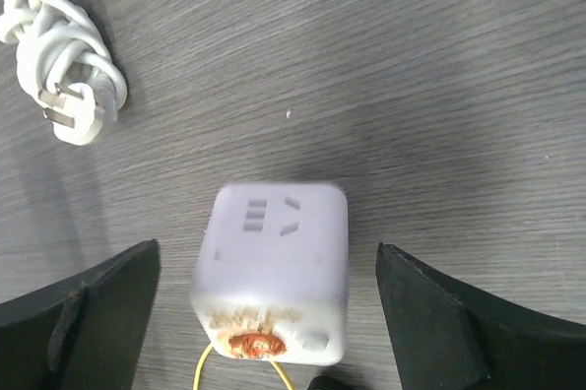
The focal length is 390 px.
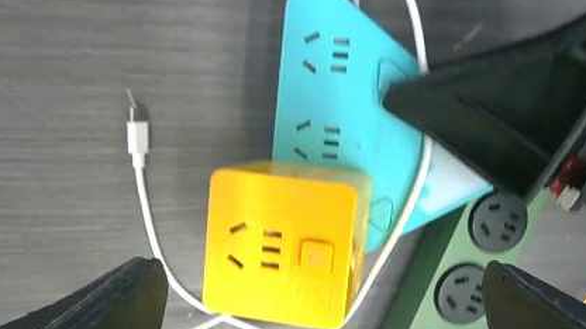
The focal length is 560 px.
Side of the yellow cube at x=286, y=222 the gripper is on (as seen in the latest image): right
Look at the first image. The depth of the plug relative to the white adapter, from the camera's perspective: farther.
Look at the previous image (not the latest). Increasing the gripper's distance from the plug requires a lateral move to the right.
